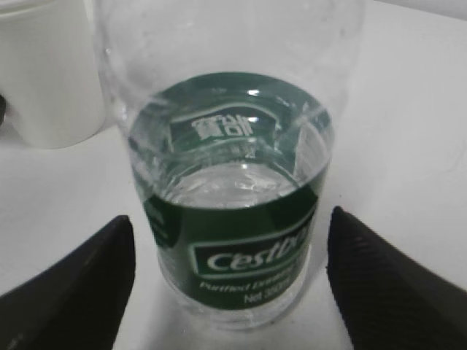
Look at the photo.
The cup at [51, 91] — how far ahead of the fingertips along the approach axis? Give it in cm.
Roughly 9 cm.
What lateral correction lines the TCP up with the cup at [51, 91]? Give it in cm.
Looks like 9 cm left.
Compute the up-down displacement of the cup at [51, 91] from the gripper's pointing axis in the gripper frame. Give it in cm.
Around 3 cm up, I think.
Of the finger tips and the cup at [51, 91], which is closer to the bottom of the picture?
The finger tips are nearer the bottom of the picture than the cup at [51, 91].
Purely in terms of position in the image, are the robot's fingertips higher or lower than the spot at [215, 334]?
The robot's fingertips are higher in the image.
